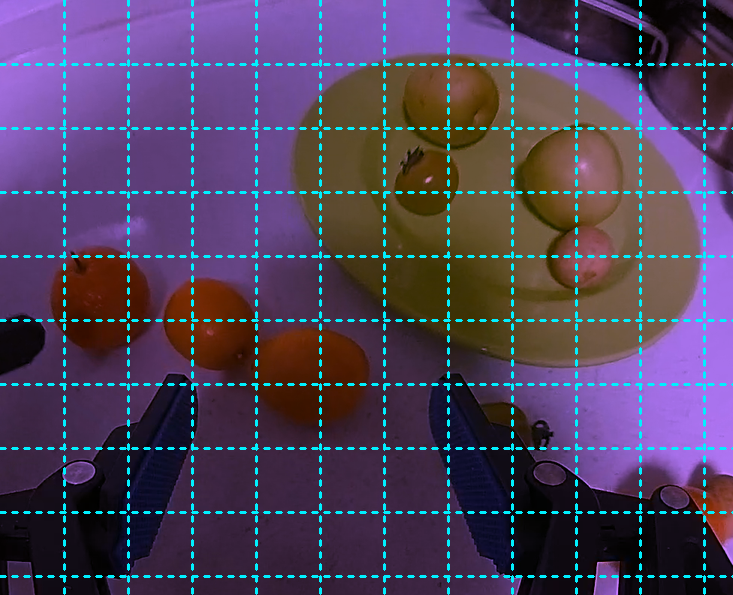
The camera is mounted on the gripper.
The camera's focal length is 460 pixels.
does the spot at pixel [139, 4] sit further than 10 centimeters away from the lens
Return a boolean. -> true
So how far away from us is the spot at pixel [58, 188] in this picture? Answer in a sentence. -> In camera coordinates, the spot at pixel [58, 188] has a depth of 21.1 centimeters.
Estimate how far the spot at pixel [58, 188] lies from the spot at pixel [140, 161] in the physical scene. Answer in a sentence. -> The straight-line distance between the spot at pixel [140, 161] and the spot at pixel [58, 188] is 5.1 centimeters.
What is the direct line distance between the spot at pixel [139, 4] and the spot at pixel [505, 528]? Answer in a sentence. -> The estimated distance from the spot at pixel [505, 528] to the spot at pixel [139, 4] is 46.4 centimeters.
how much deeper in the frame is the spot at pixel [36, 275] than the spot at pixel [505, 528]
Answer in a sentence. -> The camera's distance to the spot at pixel [36, 275] is greater than its distance to the spot at pixel [505, 528] by 10.7 centimeters.
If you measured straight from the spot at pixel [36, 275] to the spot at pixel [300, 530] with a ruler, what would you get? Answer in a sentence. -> The distance separating the spot at pixel [36, 275] and the spot at pixel [300, 530] is roughly 16.5 centimeters.
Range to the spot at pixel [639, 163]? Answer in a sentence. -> The distance from the camera to the spot at pixel [639, 163] is 23.2 centimeters.
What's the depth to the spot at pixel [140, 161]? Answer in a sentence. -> The depth at the spot at pixel [140, 161] is 22.5 centimeters.
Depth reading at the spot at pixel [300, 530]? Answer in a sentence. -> Relative to the camera, the spot at pixel [300, 530] sits at a depth of 13.6 centimeters.
